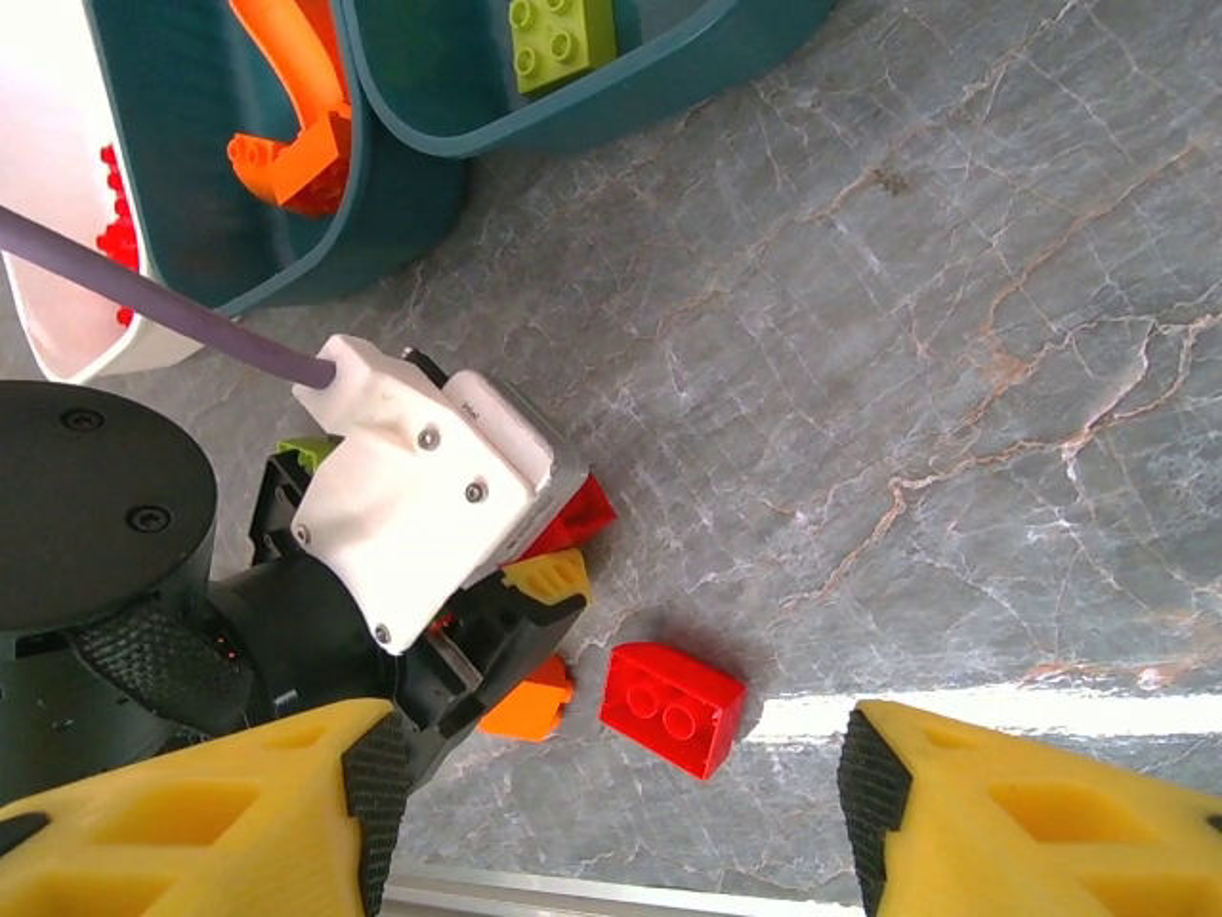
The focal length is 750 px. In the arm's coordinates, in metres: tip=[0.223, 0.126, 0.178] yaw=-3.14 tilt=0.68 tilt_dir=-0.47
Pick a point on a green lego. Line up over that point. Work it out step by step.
Green lego: pixel (562, 37)
Going straight down, the gripper lands at: (940, 498)
Offset right in the picture ≈ -0.123 m
Offset up in the picture ≈ 0.147 m
Picture right, in the arm's axes = (cos(yaw), sin(yaw)) = (cos(-3.14), sin(-3.14)) = (-1.000, -0.002)
Picture up, in the arm's axes = (-sin(yaw), cos(yaw)) = (0.002, -1.000)
Move = offset right × picture right + offset up × picture up = -0.123 × (-1.000, -0.002) + 0.147 × (0.002, -1.000) = (0.123, -0.147) m
Goal = tip + move = (0.223, 0.126) + (0.123, -0.147) = (0.346, -0.021) m
Distance to move = √(0.123² + (-0.147)²) = 0.192 m
Lined up before moving (within 0.02 m)? 0.192 ≥ 0.02, so no
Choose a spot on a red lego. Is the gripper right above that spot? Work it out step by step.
Red lego: pixel (669, 702)
Going straight down, the gripper lands at: (940, 498)
Offset right in the picture ≈ -0.081 m
Offset up in the picture ≈ -0.081 m
Picture right, in the arm's axes = (cos(yaw), sin(yaw)) = (cos(-3.14), sin(-3.14)) = (-1.000, -0.002)
Picture up, in the arm's axes = (-sin(yaw), cos(yaw)) = (0.002, -1.000)
Move = offset right × picture right + offset up × picture up = -0.081 × (-1.000, -0.002) + (-0.081) × (0.002, -1.000) = (0.081, 0.081) m
Goal = tip + move = (0.223, 0.126) + (0.081, 0.081) = (0.304, 0.207) m
Distance to move = √(0.081² + 0.081²) = 0.115 m
Lined up (within 0.02 m)? 0.115 ≥ 0.02, so no
